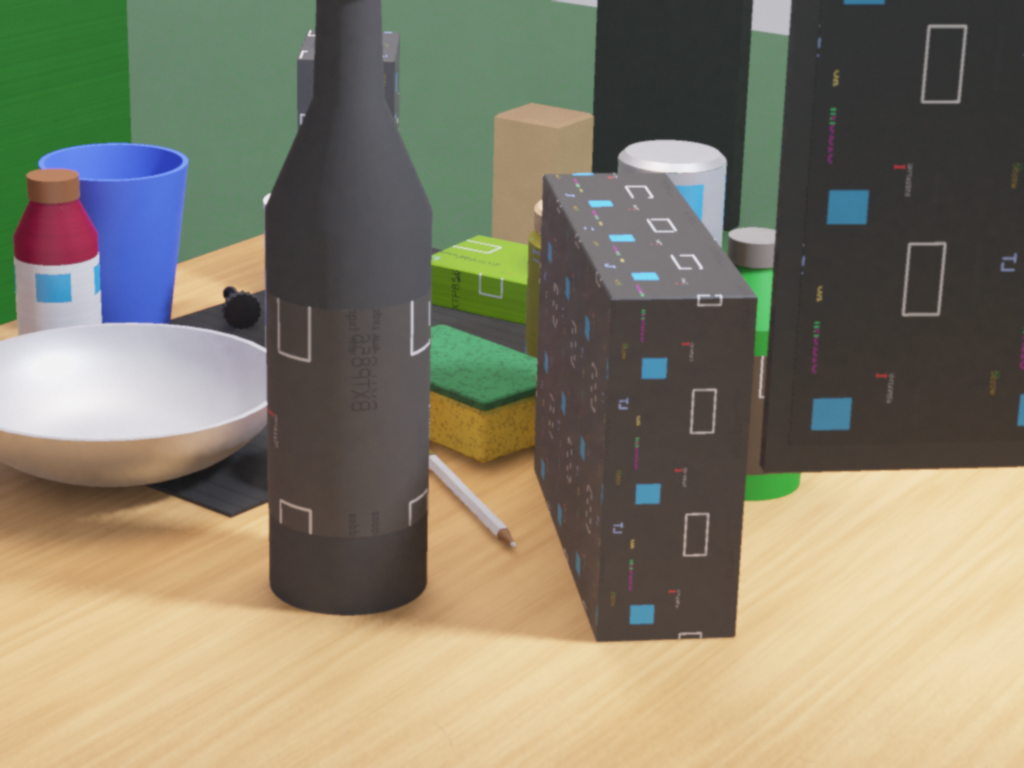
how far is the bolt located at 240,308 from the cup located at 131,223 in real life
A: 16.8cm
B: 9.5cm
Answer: B
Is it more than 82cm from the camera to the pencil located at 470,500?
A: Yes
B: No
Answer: A
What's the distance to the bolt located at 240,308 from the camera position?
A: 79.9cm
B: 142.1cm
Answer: B
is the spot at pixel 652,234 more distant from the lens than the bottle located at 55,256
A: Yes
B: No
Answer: B
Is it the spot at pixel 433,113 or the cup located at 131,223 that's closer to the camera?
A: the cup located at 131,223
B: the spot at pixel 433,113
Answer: A
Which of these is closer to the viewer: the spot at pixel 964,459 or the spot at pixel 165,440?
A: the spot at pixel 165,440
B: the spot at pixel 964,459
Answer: B
